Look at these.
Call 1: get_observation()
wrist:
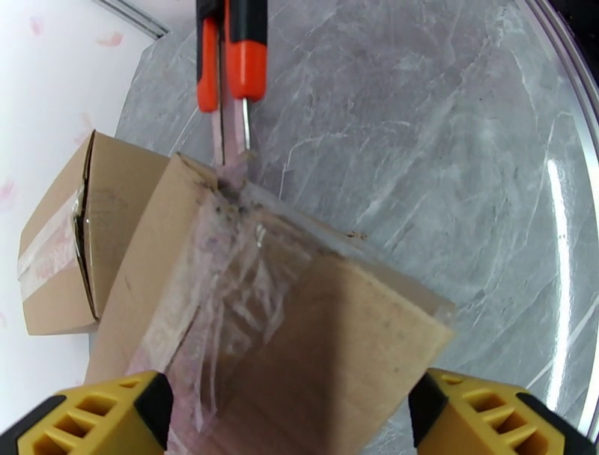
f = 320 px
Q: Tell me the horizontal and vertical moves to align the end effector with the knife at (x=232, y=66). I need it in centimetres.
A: Left: 2.2 centimetres and up: 9.1 centimetres.
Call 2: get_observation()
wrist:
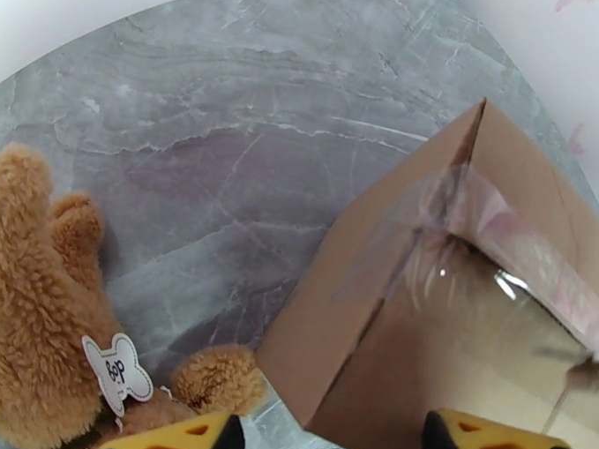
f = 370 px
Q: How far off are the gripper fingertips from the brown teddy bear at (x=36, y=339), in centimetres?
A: 12.6 centimetres.
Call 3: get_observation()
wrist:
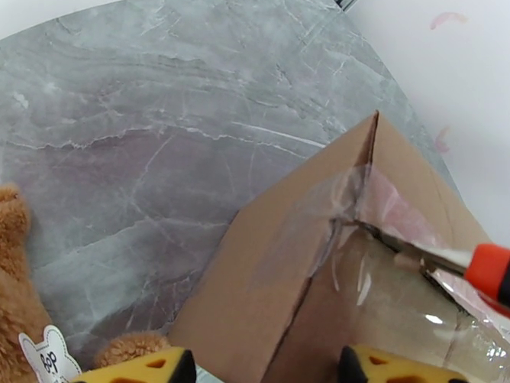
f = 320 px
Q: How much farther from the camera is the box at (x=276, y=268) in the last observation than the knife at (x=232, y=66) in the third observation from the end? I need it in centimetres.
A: 3.6 centimetres.
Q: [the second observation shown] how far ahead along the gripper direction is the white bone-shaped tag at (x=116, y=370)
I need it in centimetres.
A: 3.8 centimetres.
